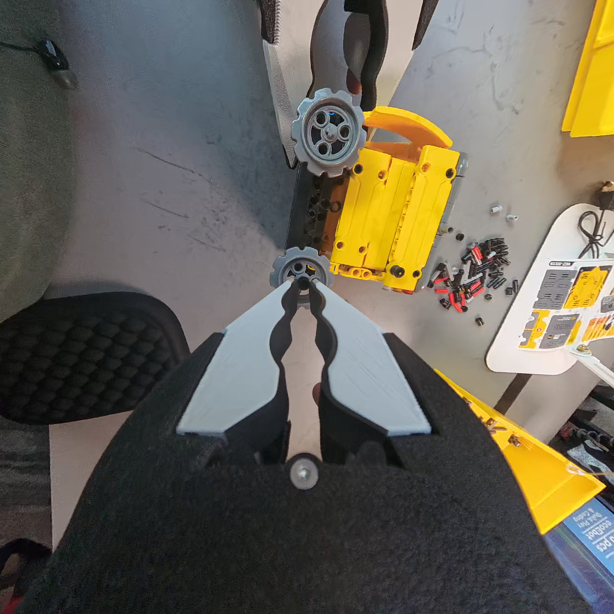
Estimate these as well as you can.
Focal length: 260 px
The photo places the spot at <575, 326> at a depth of 34.8 cm.
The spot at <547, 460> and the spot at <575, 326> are 21.6 cm apart.
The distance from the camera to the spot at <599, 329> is 37.5 cm.
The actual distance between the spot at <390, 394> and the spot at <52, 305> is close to 28.8 cm.
